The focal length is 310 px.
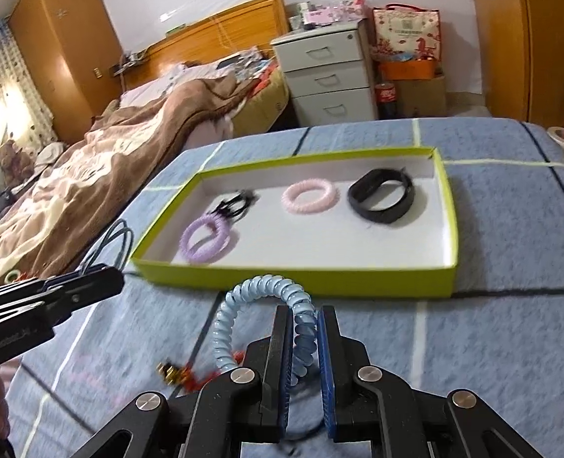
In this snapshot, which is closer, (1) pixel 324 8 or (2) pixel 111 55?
(1) pixel 324 8

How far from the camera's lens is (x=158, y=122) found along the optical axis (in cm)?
111.8

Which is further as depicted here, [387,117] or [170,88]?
[170,88]

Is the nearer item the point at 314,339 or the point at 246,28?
the point at 314,339

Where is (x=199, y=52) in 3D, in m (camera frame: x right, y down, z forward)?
(-0.557, -1.158, 1.724)

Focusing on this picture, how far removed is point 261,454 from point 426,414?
0.125 m

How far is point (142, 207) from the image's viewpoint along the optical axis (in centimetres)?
42.1

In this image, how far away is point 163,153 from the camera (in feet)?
2.547

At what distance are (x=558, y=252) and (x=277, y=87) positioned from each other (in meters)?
1.330

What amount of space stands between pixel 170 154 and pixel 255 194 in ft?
1.799

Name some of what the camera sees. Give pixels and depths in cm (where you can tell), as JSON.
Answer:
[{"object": "tray", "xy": [451, 253], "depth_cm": 17.2}, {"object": "light blue spiral hair tie", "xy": [262, 291]}]

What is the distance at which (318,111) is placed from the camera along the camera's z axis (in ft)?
4.564

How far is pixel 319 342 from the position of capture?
9.6cm

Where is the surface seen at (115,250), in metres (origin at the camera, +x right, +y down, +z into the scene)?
(-0.218, 0.027, 0.356)

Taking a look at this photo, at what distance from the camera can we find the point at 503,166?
251mm

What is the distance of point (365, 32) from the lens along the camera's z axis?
1.206 metres

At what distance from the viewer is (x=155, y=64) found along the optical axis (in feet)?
6.186

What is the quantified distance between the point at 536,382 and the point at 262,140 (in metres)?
0.448
